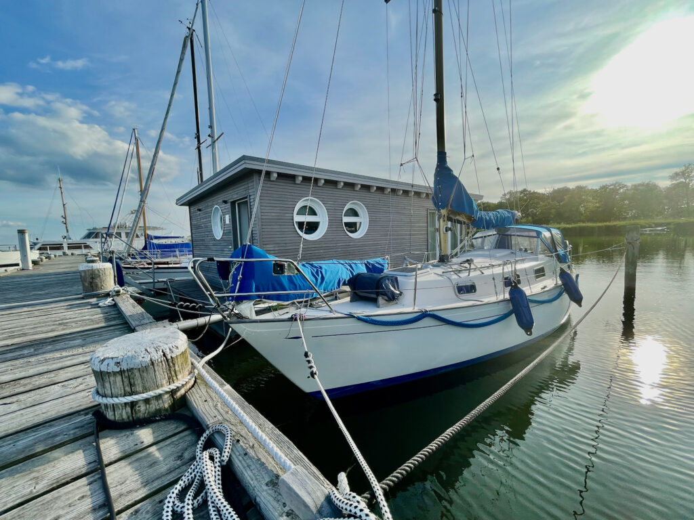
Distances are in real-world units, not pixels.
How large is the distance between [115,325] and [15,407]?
2.49m

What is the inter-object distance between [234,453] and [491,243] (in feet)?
24.4

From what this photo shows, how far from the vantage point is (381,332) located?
4012 mm

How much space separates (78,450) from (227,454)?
1.00m

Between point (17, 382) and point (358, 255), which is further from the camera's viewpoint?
point (358, 255)

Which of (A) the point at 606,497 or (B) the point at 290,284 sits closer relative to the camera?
(A) the point at 606,497

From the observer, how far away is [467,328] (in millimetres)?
4680

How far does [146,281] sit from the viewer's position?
10.4 meters

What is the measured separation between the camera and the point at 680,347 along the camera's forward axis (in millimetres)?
6684

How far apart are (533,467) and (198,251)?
11.9 metres

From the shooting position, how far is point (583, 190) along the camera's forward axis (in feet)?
193

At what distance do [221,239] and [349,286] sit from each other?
20.5 feet

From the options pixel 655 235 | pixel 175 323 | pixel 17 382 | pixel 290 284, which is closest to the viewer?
pixel 17 382

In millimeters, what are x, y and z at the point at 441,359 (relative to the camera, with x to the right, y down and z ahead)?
(1522, 1610, 4641)

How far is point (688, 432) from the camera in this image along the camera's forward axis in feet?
12.7

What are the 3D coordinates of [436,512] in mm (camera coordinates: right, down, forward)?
(895, 2522, 2871)

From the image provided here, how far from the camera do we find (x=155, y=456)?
1.67 m

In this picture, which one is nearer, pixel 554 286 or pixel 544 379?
pixel 544 379

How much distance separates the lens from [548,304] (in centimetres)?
629

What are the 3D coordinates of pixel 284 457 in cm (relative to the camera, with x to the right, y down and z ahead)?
(-31, 97, 142)

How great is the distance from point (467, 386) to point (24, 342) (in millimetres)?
6605

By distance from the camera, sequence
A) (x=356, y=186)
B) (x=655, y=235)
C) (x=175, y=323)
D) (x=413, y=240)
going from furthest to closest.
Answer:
1. (x=655, y=235)
2. (x=413, y=240)
3. (x=356, y=186)
4. (x=175, y=323)

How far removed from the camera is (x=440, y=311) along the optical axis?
438cm
